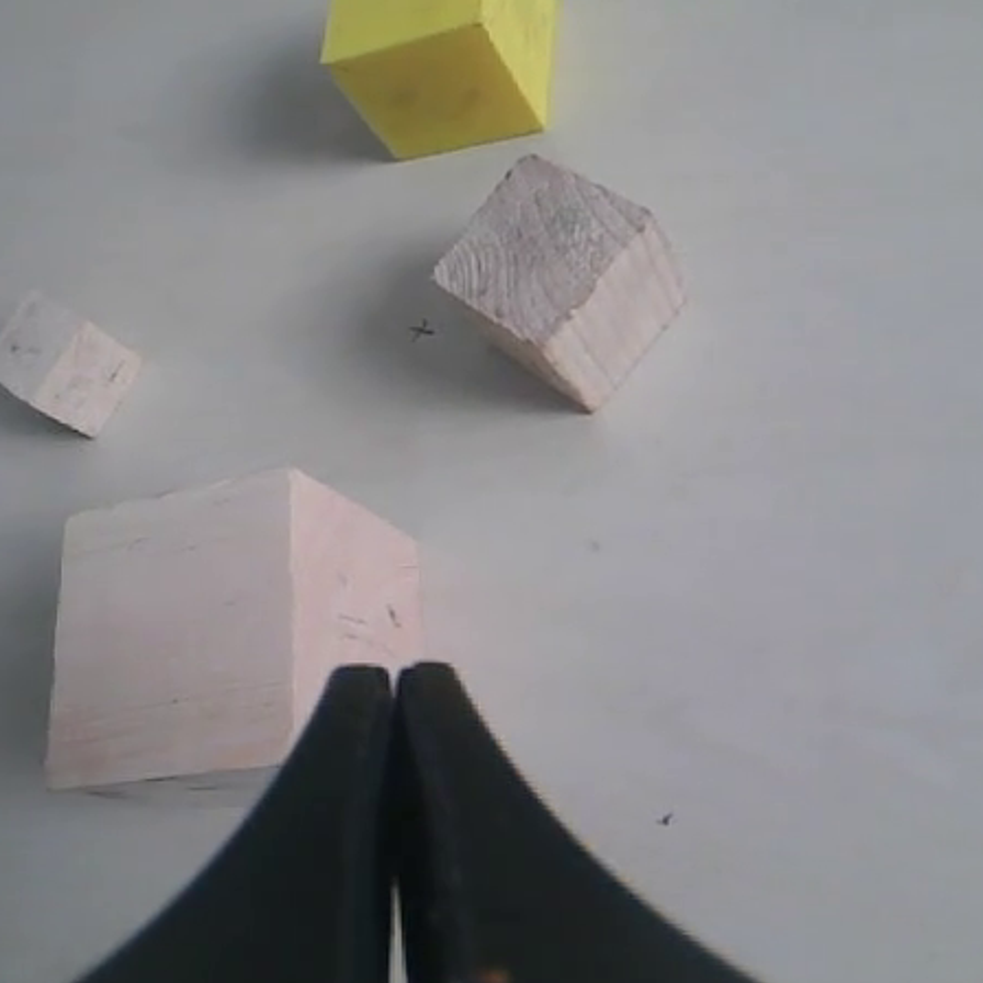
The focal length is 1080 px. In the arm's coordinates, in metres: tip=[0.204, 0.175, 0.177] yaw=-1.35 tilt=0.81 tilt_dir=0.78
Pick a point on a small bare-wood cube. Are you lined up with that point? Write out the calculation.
Small bare-wood cube: pixel (60, 360)
Spot straight below the gripper: (736, 780)
Offset right in the picture ≈ -0.236 m
Offset up in the picture ≈ 0.151 m
Picture right, in the arm's axes = (cos(yaw), sin(yaw)) = (cos(-1.35), sin(-1.35)) = (0.219, -0.976)
Picture up, in the arm's axes = (-sin(yaw), cos(yaw)) = (0.976, 0.219)
Move = offset right × picture right + offset up × picture up = -0.236 × (0.219, -0.976) + 0.151 × (0.976, 0.219) = (0.096, 0.263) m
Goal = tip + move = (0.204, 0.175) + (0.096, 0.263) = (0.300, 0.438) m
Length of the move = √(0.096² + 0.263²) = 0.280 m
Lined up (within 0.02 m)? 0.280 ≥ 0.02, so no
